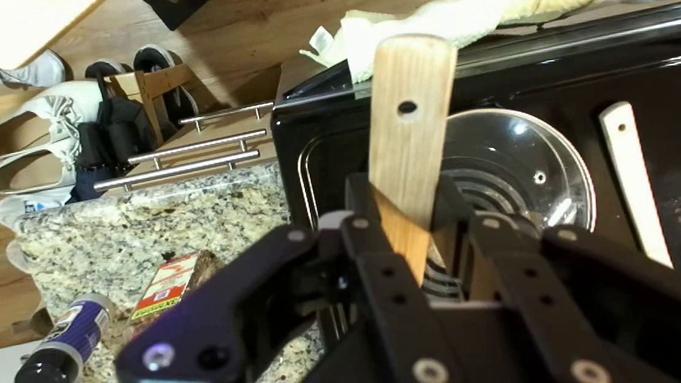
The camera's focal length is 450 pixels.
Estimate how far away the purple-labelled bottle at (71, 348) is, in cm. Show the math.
Physical span: about 4.3 cm
Edges: (50, 331), (86, 361)
Span in the image = sqrt((86 - 50)^2 + (361 - 331)^2) = 47 px
Distance from the camera = focal length * physical span / span in the image = 450 * 4.3 / 47 = 41.2 cm
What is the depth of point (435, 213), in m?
0.164
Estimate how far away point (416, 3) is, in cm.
123.9
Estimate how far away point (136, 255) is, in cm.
47.4
